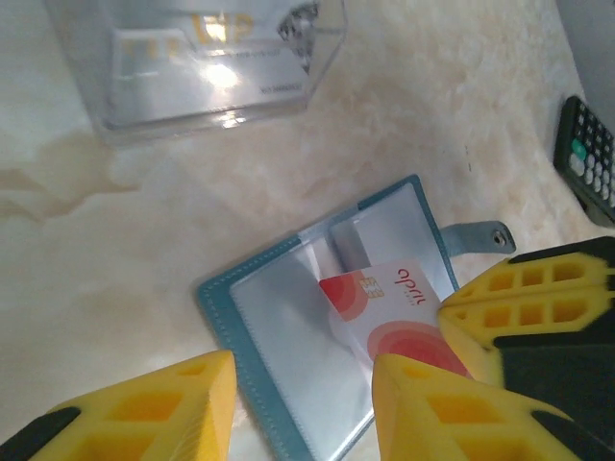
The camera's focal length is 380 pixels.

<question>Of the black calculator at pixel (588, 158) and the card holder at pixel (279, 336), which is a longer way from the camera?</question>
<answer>The black calculator.</answer>
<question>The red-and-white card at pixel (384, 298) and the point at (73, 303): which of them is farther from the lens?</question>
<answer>The red-and-white card at pixel (384, 298).</answer>
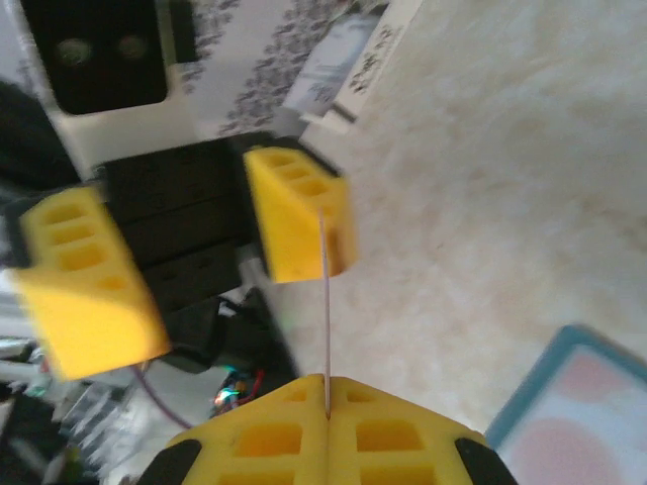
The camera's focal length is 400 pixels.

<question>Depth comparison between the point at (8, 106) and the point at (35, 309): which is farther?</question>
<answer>The point at (8, 106).</answer>
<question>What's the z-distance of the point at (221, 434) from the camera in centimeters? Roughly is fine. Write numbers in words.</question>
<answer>Six centimetres.</answer>
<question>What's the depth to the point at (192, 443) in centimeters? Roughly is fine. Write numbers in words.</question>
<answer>Six centimetres.</answer>
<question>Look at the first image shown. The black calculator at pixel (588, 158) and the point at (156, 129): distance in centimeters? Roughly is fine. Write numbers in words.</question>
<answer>Forty-four centimetres.</answer>
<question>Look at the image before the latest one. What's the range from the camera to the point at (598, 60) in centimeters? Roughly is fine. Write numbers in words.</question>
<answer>Fifty-one centimetres.</answer>
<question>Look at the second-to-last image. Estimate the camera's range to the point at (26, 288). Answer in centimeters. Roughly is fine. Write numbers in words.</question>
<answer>Twelve centimetres.</answer>
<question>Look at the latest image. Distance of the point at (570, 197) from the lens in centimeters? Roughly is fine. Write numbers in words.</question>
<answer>Twenty-seven centimetres.</answer>
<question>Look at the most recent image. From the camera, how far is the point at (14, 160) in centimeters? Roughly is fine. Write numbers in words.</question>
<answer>Nineteen centimetres.</answer>
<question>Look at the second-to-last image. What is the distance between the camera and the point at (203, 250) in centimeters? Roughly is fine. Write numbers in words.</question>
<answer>Sixteen centimetres.</answer>
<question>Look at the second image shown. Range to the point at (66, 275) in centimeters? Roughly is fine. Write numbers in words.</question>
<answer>Ten centimetres.</answer>
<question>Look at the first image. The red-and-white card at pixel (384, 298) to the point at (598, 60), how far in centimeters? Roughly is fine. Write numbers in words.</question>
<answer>Fifty-seven centimetres.</answer>
